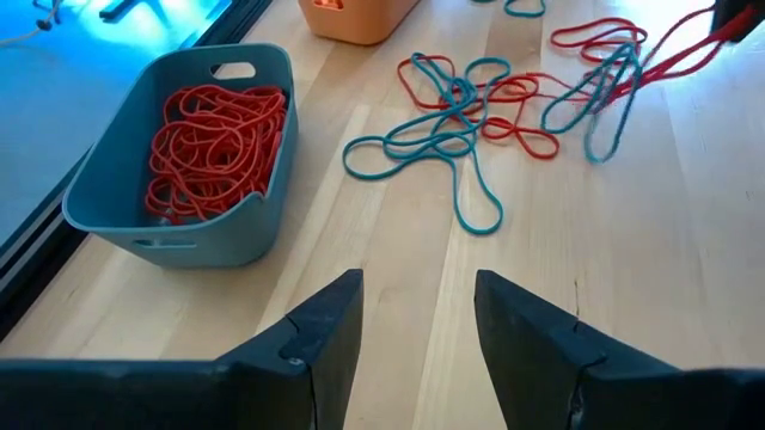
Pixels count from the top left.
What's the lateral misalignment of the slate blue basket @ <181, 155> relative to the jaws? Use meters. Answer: 0.147 meters left
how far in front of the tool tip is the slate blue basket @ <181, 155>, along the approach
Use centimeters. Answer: 15.9 centimeters
